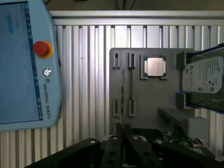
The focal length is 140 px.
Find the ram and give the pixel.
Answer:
(122, 94)

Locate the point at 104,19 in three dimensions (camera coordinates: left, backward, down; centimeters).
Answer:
(1.9, -33.9, -16.4)

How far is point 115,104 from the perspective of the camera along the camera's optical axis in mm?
315

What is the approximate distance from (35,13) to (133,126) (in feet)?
1.093

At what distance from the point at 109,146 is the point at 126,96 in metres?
0.238

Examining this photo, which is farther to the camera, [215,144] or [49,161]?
[215,144]

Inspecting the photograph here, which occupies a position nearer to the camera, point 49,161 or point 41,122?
point 49,161

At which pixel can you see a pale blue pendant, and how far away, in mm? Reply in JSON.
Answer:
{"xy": [21, 63], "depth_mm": 304}

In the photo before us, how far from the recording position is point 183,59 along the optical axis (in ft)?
0.965

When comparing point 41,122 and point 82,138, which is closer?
point 41,122

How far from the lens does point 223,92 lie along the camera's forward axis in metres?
0.207

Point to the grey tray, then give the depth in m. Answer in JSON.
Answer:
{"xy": [150, 105], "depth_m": 0.330}

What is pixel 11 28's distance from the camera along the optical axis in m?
0.298

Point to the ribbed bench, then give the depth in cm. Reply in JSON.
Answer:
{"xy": [88, 88], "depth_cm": 34.0}

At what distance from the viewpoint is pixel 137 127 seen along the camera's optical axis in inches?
12.92

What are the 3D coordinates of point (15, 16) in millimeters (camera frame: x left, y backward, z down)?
(209, -296, -150)

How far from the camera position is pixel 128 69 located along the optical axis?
330 mm

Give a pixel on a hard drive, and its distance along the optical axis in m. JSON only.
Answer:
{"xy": [203, 75], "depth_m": 0.250}

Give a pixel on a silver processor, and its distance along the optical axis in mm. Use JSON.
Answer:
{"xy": [154, 67], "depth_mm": 316}

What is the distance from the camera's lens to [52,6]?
122.0 cm

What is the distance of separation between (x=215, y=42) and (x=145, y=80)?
7.98 inches

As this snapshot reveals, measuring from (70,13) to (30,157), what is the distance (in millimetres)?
372

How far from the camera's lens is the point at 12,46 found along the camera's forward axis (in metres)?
0.302
